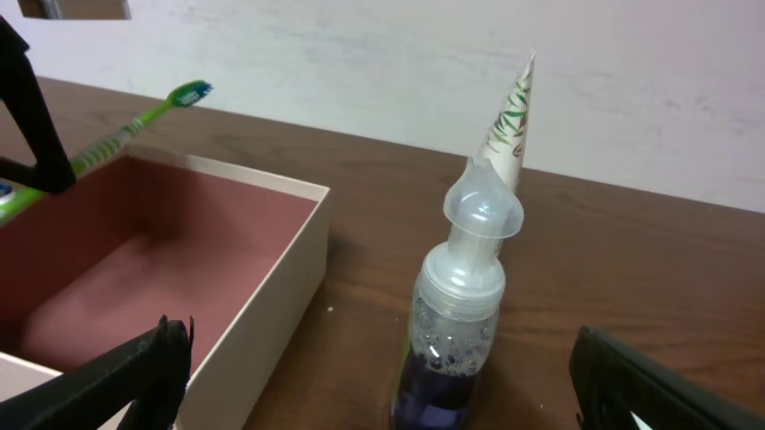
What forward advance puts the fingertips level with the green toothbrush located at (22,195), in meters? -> About 0.132 m
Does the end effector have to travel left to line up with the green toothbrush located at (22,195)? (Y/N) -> Y
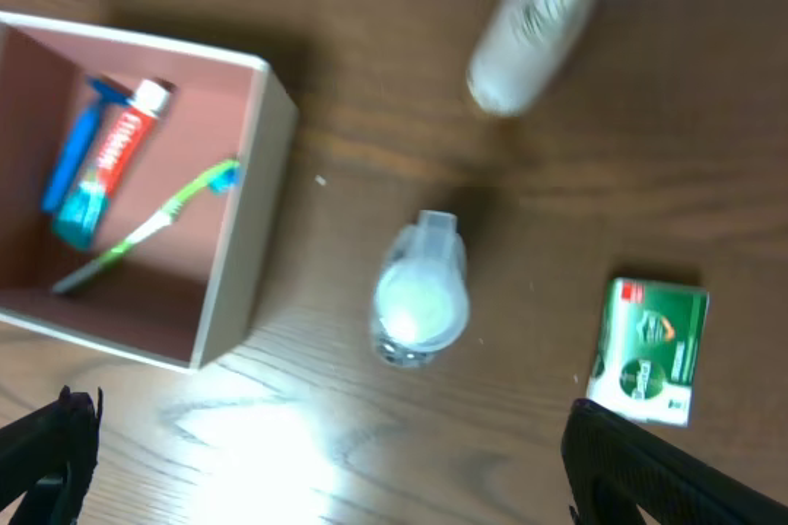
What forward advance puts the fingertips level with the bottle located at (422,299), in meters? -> About 0.086 m
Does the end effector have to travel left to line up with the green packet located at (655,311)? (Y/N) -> N
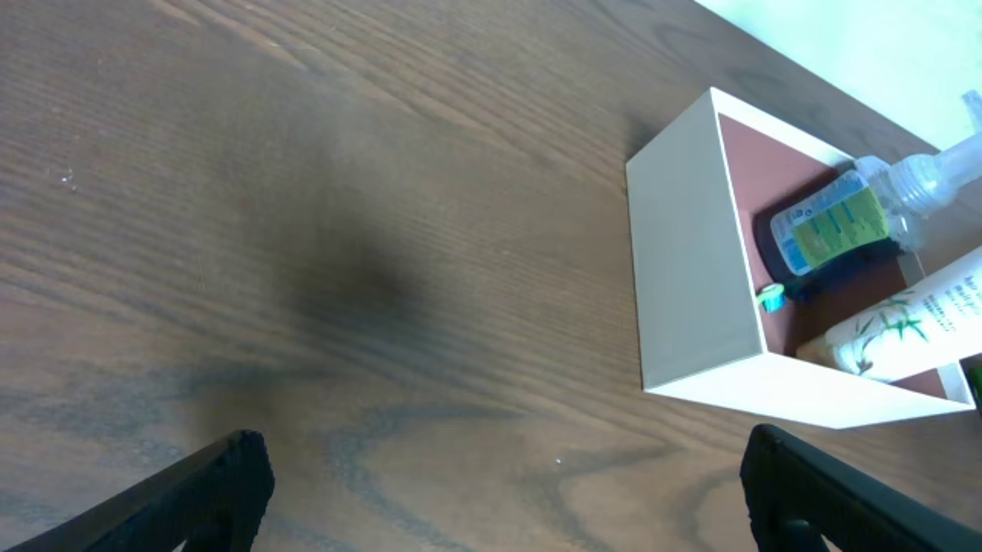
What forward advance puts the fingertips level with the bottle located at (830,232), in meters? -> About 0.280 m
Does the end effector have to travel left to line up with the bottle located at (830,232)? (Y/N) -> N
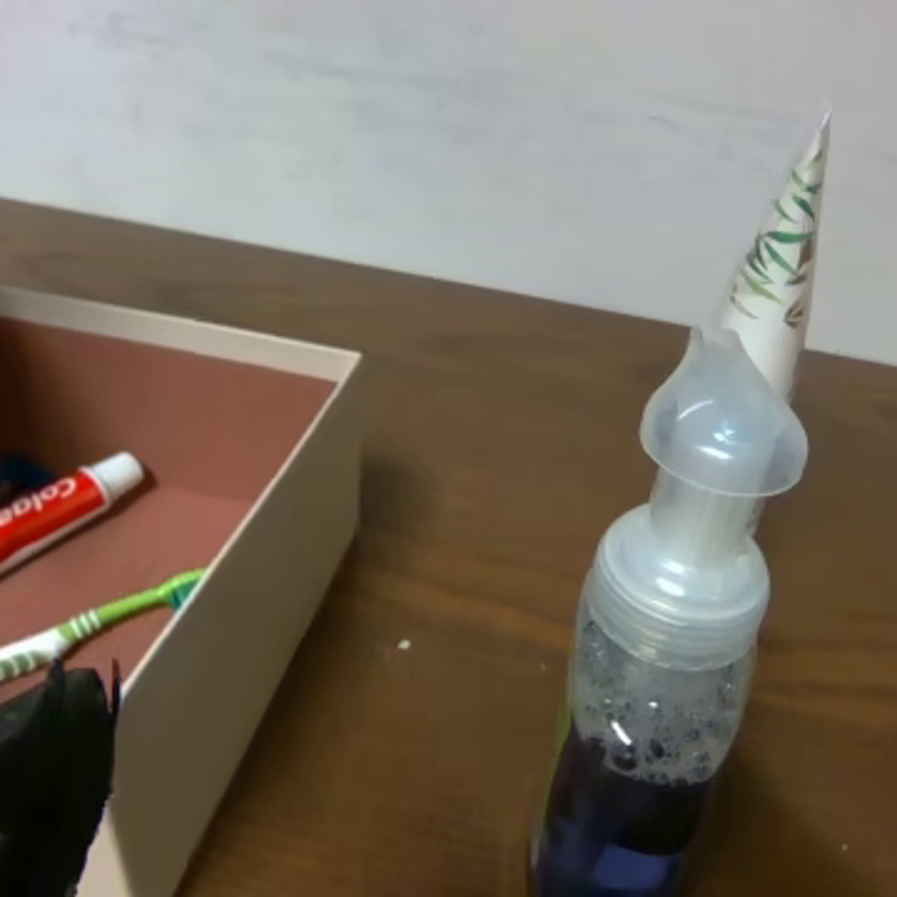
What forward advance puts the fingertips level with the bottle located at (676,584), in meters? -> About 0.071 m
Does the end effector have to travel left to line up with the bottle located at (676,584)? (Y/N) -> N
